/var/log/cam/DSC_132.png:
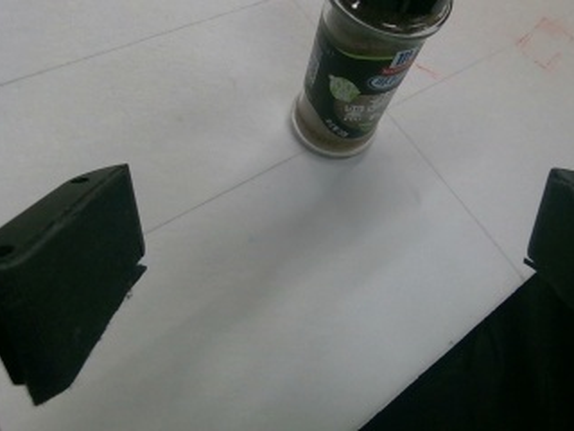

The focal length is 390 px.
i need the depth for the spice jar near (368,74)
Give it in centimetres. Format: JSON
{"value_cm": 13.2}
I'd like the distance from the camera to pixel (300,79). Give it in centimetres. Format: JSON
{"value_cm": 20.1}
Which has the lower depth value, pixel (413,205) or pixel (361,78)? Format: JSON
{"value": "pixel (361,78)"}
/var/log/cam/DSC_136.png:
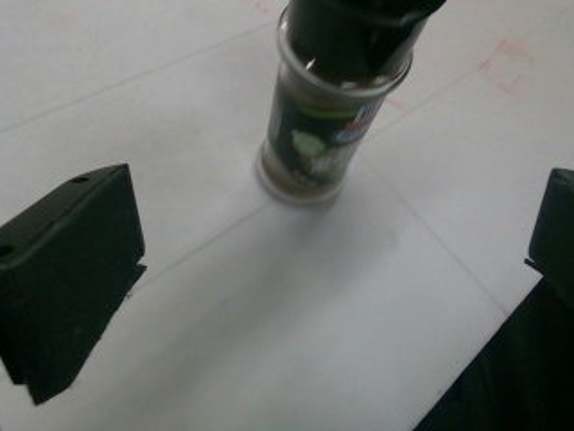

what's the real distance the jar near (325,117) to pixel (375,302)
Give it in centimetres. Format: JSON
{"value_cm": 8.4}
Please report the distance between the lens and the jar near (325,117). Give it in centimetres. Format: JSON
{"value_cm": 12.3}
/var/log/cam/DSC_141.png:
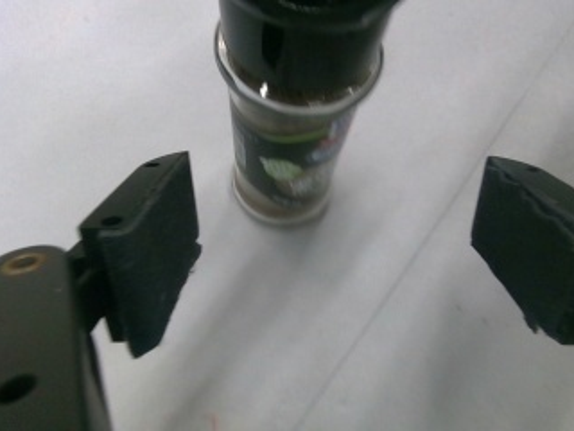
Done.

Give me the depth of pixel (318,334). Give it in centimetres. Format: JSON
{"value_cm": 14.2}
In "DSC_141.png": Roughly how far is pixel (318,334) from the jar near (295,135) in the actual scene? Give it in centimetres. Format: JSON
{"value_cm": 7.8}
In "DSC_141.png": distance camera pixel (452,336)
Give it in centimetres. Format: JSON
{"value_cm": 14.5}
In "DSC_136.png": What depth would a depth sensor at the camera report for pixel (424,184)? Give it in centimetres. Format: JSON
{"value_cm": 19.4}
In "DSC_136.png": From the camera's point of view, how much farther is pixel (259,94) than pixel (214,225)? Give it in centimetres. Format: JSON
{"value_cm": 3.4}
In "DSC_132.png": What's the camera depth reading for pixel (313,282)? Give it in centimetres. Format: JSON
{"value_cm": 16.0}
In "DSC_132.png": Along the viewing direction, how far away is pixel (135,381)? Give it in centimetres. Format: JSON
{"value_cm": 13.7}
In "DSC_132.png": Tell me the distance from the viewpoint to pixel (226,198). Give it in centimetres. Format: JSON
{"value_cm": 16.9}
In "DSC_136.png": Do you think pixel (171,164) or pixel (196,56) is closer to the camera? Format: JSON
{"value": "pixel (171,164)"}
